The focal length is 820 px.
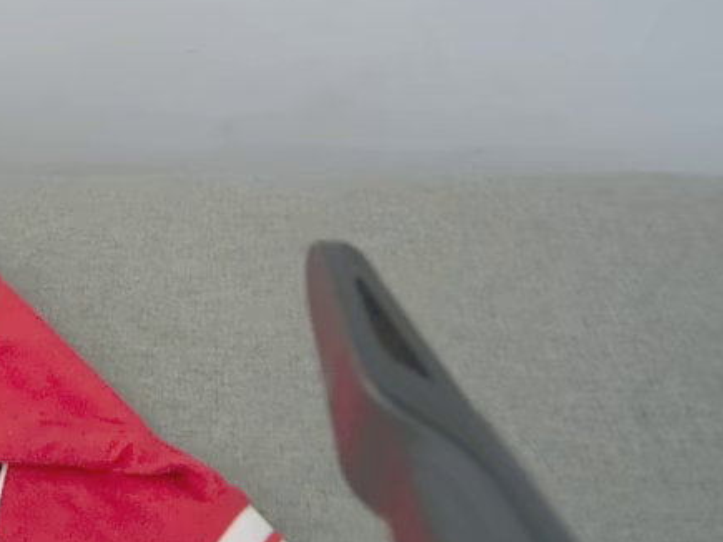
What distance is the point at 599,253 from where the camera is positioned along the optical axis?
1.305 ft

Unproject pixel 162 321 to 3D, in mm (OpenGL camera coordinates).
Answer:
(-81, -21, -331)

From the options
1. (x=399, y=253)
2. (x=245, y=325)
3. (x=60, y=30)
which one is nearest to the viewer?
(x=245, y=325)

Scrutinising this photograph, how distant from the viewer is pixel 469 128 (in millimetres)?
612

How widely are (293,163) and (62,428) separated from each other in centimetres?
37.7

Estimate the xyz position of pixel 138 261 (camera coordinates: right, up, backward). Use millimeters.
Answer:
(-99, 4, -358)

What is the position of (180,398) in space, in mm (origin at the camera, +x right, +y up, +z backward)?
(-67, -48, -303)

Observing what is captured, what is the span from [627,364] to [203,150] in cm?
35.4

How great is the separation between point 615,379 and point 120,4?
14.70 inches

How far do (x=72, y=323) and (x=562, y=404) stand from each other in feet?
0.62

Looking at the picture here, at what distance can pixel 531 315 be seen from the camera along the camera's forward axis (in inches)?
14.18

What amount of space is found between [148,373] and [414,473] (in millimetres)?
245

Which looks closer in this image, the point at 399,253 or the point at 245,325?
the point at 245,325

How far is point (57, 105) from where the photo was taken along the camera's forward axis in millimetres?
559

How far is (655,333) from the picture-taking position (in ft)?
1.18

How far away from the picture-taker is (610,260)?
395mm

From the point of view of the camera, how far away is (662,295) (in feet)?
1.24

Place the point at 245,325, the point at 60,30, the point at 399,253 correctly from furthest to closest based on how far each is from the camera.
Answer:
1. the point at 60,30
2. the point at 399,253
3. the point at 245,325

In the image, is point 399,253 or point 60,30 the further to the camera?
point 60,30

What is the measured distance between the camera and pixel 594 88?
599 millimetres

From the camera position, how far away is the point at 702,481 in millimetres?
311

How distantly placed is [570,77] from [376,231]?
0.26m

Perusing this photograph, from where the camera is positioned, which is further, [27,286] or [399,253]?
[399,253]
